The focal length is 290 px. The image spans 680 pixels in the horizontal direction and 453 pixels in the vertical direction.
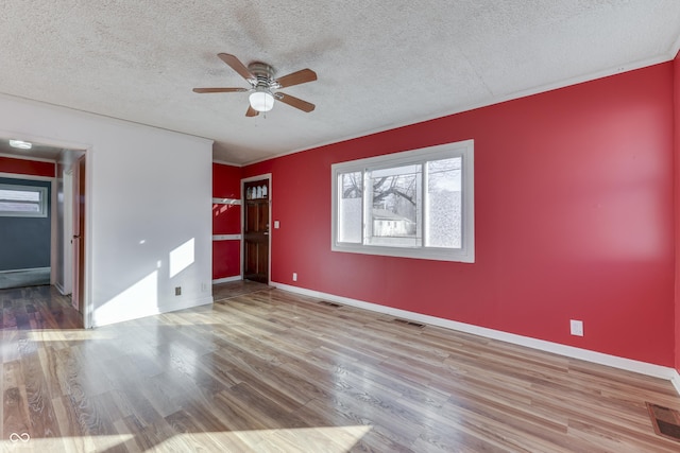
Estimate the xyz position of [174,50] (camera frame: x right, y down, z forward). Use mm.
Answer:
(-1246, -1330, 2172)

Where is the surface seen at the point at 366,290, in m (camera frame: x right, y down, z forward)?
(0.37, 0.92, 4.14)

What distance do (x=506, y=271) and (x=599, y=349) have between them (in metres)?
0.93

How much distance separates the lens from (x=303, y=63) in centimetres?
235

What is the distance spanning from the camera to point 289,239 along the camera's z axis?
5.24 metres

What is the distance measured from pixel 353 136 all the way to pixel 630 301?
350 cm

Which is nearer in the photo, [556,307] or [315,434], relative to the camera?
[315,434]

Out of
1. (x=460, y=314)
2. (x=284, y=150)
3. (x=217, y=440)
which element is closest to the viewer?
(x=217, y=440)

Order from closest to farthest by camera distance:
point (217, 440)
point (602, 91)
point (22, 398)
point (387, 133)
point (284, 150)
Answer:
1. point (217, 440)
2. point (22, 398)
3. point (602, 91)
4. point (387, 133)
5. point (284, 150)

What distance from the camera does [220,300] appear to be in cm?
458

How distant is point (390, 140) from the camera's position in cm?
388

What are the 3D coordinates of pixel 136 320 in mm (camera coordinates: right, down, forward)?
(-2582, 1200, 3654)

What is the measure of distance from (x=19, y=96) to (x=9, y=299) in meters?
3.34

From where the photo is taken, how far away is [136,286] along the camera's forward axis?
3.78m

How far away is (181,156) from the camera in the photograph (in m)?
4.18

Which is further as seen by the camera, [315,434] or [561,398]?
[561,398]

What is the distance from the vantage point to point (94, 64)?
7.73ft

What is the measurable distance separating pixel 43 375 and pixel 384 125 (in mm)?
4189

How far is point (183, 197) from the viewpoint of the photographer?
421 centimetres

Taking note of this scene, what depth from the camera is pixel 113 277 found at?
3.59 metres

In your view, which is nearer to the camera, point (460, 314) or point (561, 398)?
point (561, 398)

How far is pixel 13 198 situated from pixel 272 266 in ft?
21.4

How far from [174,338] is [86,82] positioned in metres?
2.63
